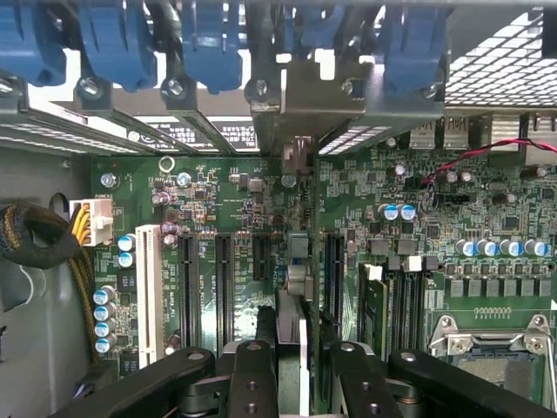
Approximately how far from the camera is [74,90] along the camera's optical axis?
0.264ft

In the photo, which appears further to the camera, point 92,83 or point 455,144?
point 455,144

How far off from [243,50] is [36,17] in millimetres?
41

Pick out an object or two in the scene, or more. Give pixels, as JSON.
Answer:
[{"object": "gpu", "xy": [293, 326]}, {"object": "metal bracket", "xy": [297, 148]}]

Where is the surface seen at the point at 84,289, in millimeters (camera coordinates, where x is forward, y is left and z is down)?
(187, 106, 42)

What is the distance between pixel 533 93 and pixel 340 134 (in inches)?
3.55

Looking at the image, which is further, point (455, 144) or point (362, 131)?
point (455, 144)

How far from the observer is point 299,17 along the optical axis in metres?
0.070

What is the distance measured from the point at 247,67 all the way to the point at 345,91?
0.94 inches

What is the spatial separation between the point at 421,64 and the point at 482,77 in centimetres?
6.5

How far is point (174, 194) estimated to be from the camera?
19.1 centimetres

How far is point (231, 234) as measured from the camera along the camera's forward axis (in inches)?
7.56

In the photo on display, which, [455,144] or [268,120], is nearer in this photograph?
[268,120]

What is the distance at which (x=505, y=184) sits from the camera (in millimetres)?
194

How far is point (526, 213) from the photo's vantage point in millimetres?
197

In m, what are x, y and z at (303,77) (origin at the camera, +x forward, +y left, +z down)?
(0.081, -0.006, -0.032)

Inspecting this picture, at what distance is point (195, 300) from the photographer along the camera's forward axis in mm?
194

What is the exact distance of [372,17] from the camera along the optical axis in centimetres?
7.0
